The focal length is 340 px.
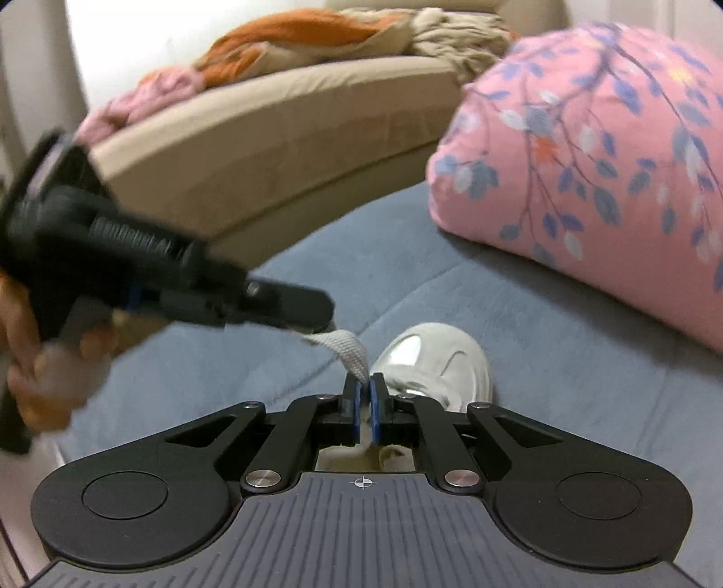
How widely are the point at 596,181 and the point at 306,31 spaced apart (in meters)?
1.017

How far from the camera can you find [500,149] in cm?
30.1

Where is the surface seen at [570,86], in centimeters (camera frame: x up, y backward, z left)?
(21.7, -24.0, -21.0)

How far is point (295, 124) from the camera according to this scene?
0.674 meters

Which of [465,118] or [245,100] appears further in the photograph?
[245,100]

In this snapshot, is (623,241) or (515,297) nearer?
(623,241)

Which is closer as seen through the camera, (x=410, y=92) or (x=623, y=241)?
(x=623, y=241)

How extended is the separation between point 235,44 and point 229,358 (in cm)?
105.4

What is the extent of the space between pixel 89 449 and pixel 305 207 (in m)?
0.714

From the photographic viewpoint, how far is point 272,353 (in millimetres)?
319

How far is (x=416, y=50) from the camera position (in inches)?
39.23

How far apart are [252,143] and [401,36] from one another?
0.802 metres

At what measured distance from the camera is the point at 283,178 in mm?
726

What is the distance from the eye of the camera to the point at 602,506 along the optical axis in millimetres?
43

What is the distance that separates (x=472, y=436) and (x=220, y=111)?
73.5cm

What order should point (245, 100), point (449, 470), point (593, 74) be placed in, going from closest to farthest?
point (449, 470), point (593, 74), point (245, 100)

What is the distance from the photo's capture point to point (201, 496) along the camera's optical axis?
0.166 ft

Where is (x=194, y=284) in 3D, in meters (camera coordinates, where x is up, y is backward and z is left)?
(0.007, -0.126, 0.069)

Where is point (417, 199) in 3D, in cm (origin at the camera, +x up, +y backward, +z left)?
(15.7, -49.9, -8.4)

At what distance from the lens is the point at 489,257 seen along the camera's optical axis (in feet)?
1.305

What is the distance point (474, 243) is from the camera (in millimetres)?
419

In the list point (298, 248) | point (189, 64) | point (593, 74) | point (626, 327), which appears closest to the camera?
point (593, 74)

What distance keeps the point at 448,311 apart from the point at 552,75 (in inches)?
11.34
